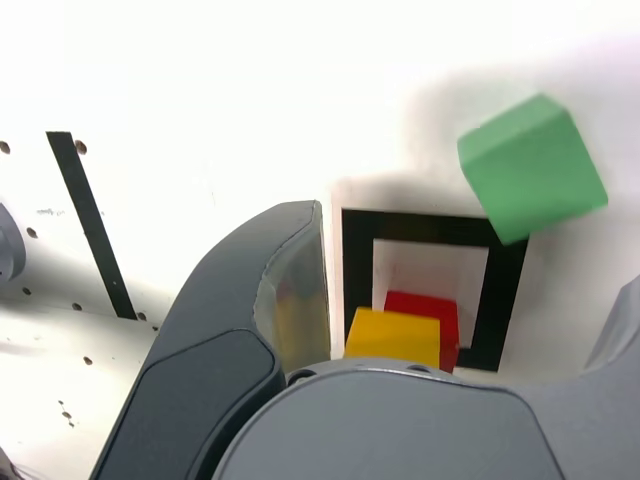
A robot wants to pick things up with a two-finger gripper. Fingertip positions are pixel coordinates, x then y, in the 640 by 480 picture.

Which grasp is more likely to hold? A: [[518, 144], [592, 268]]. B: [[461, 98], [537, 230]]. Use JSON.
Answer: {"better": "B", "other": "finger_hits_object"}

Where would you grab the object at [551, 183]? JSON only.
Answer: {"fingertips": [[452, 192], [598, 120]]}

